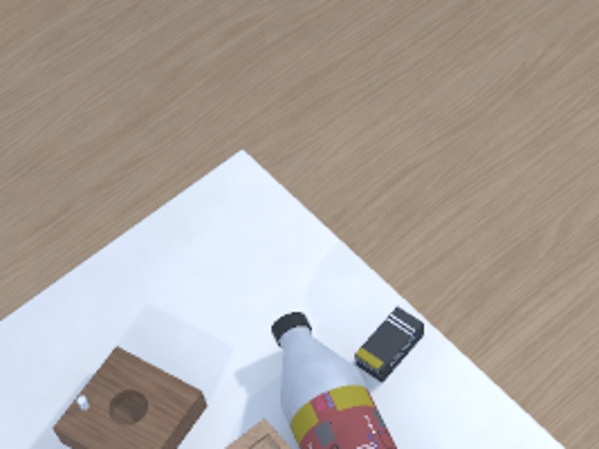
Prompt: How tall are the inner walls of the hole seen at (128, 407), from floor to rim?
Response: ~0.013 metres

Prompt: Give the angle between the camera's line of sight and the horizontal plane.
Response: ~56°

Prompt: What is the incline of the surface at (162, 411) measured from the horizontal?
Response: ~0°

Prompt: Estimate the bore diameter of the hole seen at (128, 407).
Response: ~0.031 metres

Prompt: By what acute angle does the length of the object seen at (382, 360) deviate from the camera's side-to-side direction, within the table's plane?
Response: ~50°

